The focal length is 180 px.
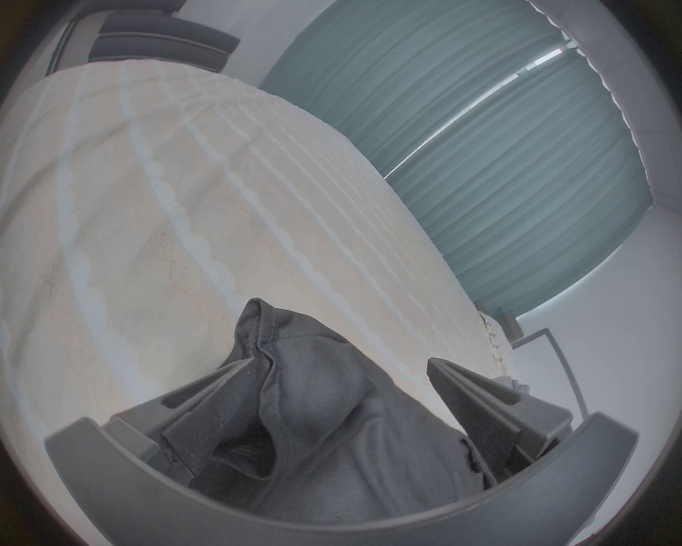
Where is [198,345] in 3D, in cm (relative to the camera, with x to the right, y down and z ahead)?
(-7.8, 4.0, 8.3)

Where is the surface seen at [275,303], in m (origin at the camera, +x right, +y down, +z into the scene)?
(-0.048, 0.022, 0.133)

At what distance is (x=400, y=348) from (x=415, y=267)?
0.895 feet

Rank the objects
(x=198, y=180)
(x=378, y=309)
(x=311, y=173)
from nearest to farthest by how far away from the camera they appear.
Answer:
1. (x=198, y=180)
2. (x=378, y=309)
3. (x=311, y=173)

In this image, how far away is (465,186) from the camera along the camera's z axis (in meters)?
1.091

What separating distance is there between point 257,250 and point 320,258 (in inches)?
2.82

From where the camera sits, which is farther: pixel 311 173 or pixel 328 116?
pixel 328 116

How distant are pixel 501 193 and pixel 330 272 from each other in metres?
1.529

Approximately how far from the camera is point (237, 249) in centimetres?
13.2

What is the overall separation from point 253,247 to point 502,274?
179.3 centimetres

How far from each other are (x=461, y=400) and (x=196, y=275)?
0.520 ft

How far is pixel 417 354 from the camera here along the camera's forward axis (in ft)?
0.783

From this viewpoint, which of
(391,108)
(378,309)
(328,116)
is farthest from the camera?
(328,116)

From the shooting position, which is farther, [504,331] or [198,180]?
[504,331]

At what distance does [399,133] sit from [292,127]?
1.124 metres

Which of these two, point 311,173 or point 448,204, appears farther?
point 448,204

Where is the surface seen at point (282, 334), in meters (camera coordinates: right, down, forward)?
(-0.039, 0.041, 0.118)

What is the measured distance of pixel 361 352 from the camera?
0.519 ft

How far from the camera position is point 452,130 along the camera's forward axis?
95.9 centimetres

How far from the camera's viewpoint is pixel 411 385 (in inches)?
7.65

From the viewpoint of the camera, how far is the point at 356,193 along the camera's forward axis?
417 mm

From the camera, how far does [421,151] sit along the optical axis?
111.3 centimetres

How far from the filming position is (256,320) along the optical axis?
113 mm
